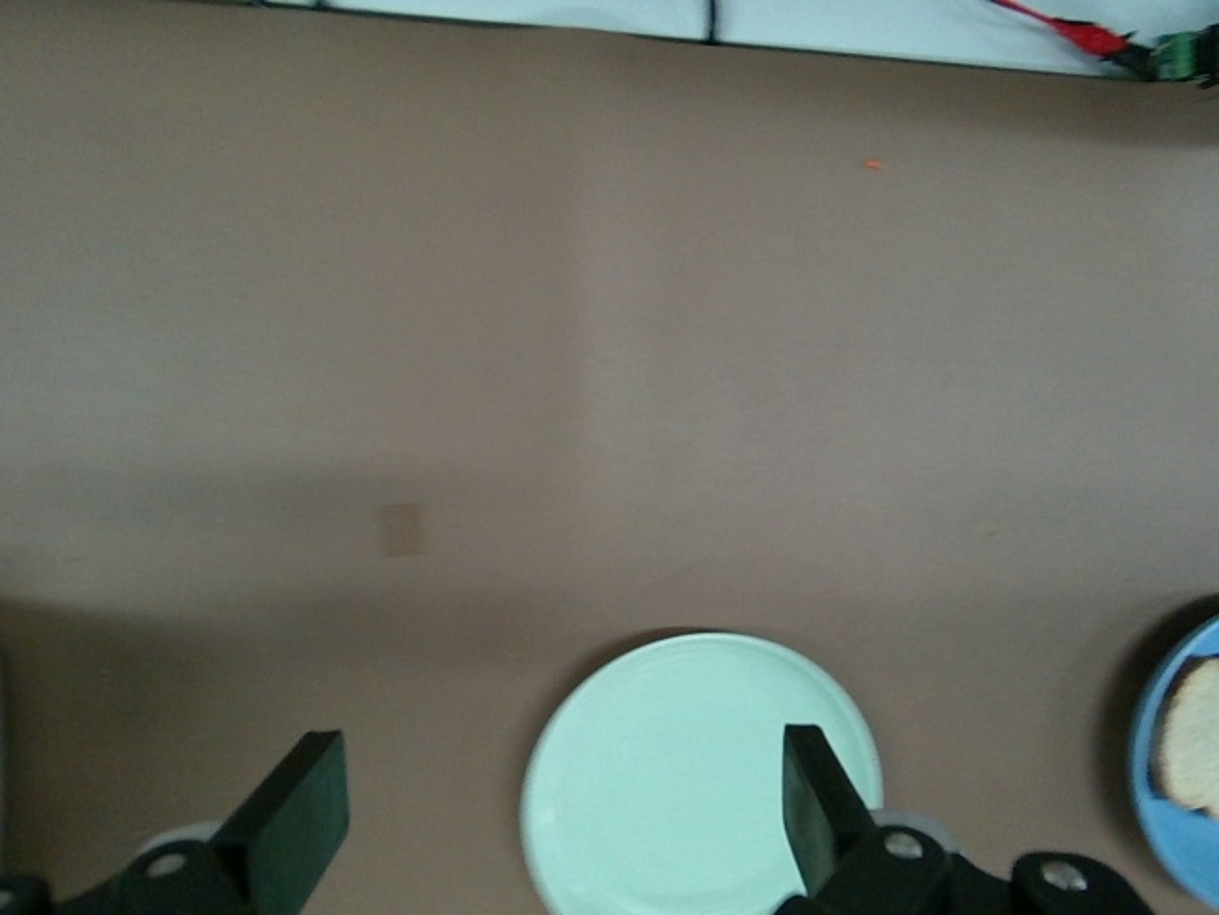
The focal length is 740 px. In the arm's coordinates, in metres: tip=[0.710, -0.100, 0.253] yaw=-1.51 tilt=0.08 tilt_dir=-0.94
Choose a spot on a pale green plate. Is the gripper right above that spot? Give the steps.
Pale green plate: at (654, 780)
Spot straight below the gripper: (569, 554)
Error right in the picture ≈ 0.045 m
Error up in the picture ≈ -0.132 m
Picture right, in the arm's axes = (cos(yaw), sin(yaw)) = (cos(-1.51), sin(-1.51)) = (0.061, -0.998)
Picture up, in the arm's axes = (-sin(yaw), cos(yaw)) = (0.998, 0.061)
Move = error right × picture right + error up × picture up = 0.045 × (0.061, -0.998) + (-0.132) × (0.998, 0.061) = (-0.129, -0.053) m
Target = tip + move = (0.710, -0.100) + (-0.129, -0.053) = (0.581, -0.153) m
Length of the move = √((-0.129)² + (-0.053)²) = 0.139 m
Lined up (within 0.02 m)? 0.139 ≥ 0.02, so no
